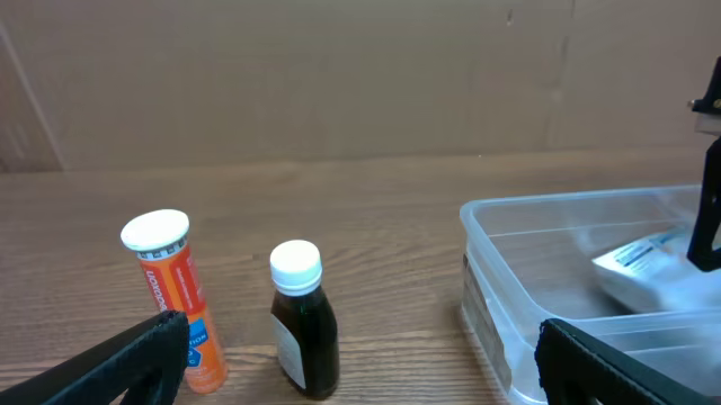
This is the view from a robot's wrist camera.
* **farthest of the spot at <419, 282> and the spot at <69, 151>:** the spot at <69, 151>
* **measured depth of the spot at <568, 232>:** 32 centimetres
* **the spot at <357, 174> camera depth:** 56 centimetres
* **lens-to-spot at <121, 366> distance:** 7 centimetres
